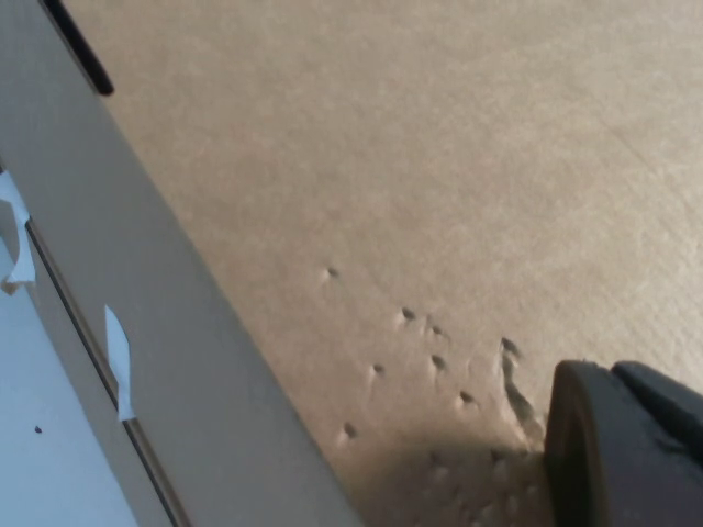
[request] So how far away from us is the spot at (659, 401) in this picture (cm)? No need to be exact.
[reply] 10 centimetres from the camera.
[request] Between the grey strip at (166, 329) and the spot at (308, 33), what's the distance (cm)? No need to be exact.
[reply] The distance is about 8 centimetres.
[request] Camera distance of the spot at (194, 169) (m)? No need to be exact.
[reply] About 0.13 metres.
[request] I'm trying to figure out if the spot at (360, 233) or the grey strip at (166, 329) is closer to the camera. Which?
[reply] Going with the spot at (360, 233).
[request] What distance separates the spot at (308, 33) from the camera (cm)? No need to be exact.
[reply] About 17 centimetres from the camera.
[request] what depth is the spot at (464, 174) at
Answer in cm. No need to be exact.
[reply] 15 centimetres or so.
